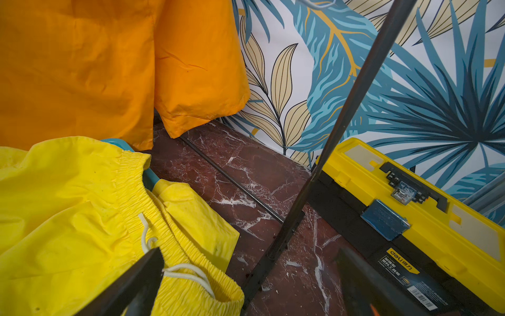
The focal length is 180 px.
The correct sideways move for the gripper to line up with the toolbox at pixel (428,242) is to the right.
Compared with the yellow label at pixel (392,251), the jaws are further to the left in the image.
